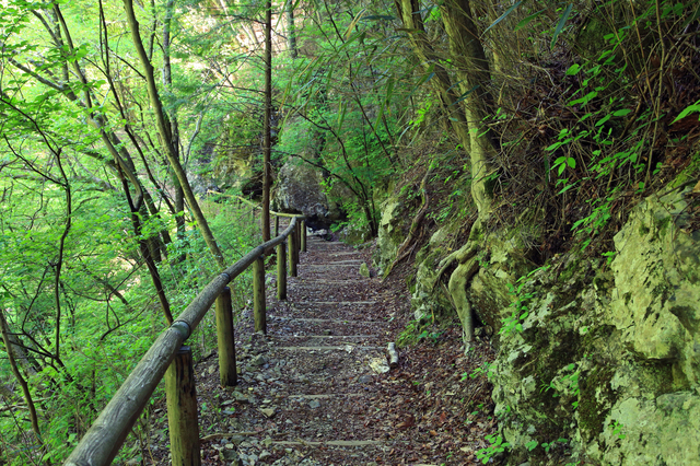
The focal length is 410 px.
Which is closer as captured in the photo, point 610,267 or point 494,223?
point 610,267

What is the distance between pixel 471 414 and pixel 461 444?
0.92 ft

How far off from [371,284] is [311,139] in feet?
19.7

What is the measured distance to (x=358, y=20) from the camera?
224cm

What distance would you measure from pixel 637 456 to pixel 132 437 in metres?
3.57

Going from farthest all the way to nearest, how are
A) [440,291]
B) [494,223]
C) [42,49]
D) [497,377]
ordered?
1. [42,49]
2. [440,291]
3. [494,223]
4. [497,377]

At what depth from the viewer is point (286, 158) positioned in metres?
13.7

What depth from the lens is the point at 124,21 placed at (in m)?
10.8

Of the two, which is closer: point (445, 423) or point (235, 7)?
point (445, 423)

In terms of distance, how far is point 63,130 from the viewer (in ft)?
15.6

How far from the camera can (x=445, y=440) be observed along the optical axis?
118 inches

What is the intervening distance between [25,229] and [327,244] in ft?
27.0

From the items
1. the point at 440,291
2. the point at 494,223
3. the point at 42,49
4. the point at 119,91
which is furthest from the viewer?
the point at 119,91

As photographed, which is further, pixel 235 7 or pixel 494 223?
pixel 235 7

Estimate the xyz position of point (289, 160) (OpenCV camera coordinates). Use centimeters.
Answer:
(-209, -251, 1424)

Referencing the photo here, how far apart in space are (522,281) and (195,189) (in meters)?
16.7

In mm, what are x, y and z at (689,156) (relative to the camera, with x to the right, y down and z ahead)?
(1687, -378, 2053)

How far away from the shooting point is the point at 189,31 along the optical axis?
10133 mm

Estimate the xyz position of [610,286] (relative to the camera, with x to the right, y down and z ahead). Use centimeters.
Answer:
(142, 29, 225)

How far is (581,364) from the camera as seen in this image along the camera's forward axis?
227cm

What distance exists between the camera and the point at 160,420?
330 centimetres

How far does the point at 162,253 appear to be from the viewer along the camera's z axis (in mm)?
10336

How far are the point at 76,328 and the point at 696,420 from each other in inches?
327
